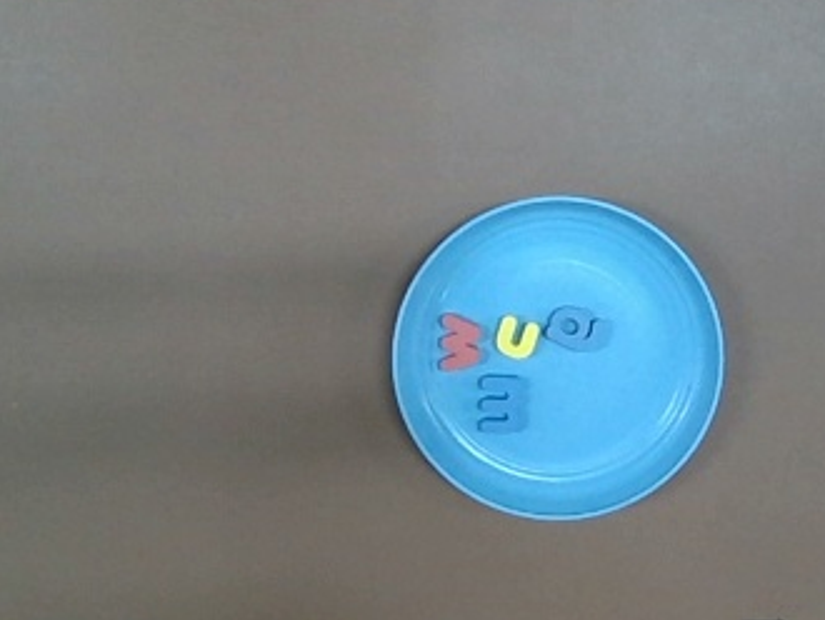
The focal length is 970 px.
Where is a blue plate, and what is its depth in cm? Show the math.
Pixel: (558, 333)
Opposite edges: (393, 358), (723, 358)
Apparent size = 723 - 393 = 330 px
Real size ≈ 19.8 cm
Distance = focal length * real size / apparent size = 970 * 19.8 / 330 = 58.2 cm
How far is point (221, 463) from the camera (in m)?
0.615
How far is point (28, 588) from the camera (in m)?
0.629
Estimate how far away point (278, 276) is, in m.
0.597
